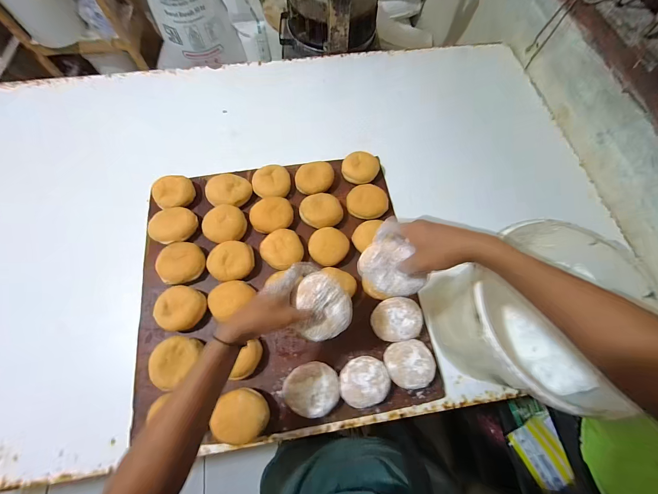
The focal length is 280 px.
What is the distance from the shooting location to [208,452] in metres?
0.48

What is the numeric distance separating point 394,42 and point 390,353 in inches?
56.95

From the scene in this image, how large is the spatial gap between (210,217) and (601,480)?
0.92 m

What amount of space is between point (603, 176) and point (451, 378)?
0.62m

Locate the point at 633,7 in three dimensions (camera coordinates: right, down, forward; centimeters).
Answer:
(68.2, -53.6, 62.2)

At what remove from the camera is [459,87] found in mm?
955

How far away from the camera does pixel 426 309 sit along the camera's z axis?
0.58 meters

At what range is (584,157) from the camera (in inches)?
27.91

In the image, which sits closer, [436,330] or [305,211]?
[436,330]

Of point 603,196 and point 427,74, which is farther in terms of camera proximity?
point 427,74

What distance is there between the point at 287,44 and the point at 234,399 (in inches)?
44.40

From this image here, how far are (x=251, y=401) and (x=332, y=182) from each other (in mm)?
484

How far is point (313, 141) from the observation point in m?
1.10

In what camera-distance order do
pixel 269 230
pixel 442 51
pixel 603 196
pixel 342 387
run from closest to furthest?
1. pixel 342 387
2. pixel 269 230
3. pixel 603 196
4. pixel 442 51

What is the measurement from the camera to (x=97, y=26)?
1.49m

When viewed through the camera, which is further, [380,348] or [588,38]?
[588,38]

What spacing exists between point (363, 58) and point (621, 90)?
2.180ft

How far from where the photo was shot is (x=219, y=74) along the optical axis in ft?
2.84

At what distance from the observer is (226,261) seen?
57.4cm

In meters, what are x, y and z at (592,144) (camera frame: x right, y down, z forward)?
(0.652, -0.255, 0.687)

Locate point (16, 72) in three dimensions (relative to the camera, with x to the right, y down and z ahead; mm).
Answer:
(-1895, -1060, 1683)

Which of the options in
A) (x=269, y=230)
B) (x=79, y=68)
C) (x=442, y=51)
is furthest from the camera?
(x=79, y=68)

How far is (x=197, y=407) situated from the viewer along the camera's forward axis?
305mm
